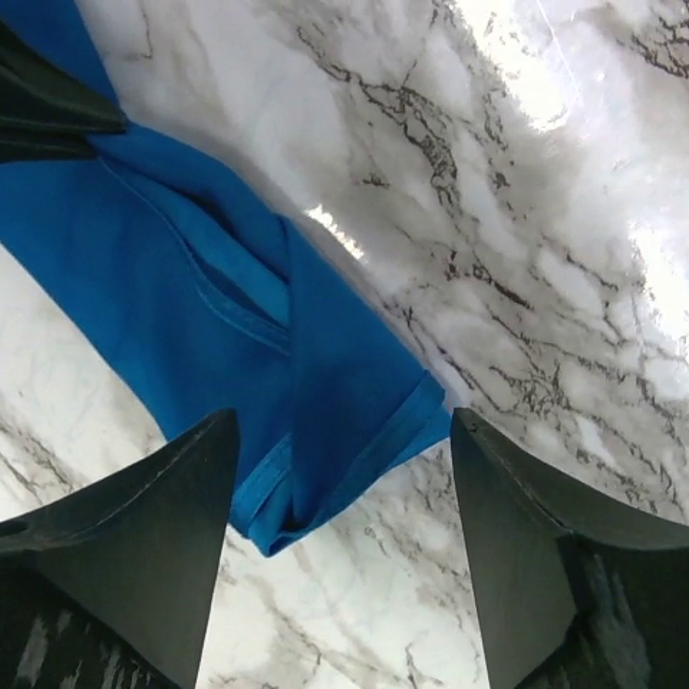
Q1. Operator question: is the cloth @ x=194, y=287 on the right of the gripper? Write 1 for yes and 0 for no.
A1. 0

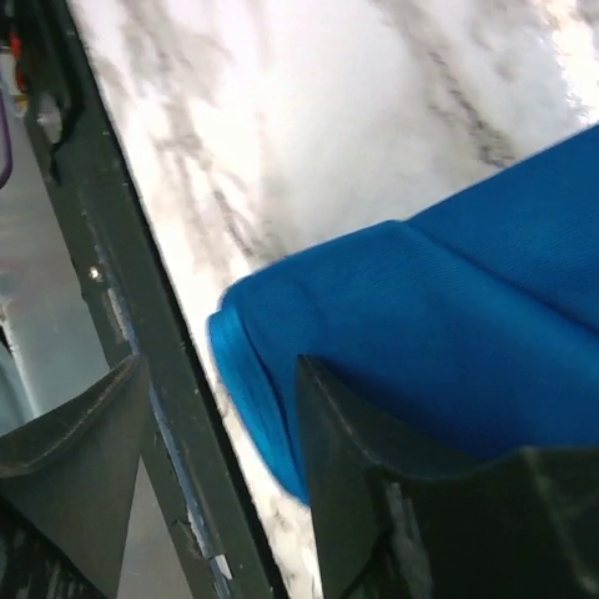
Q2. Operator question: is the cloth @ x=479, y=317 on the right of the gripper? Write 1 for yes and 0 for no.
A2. 1

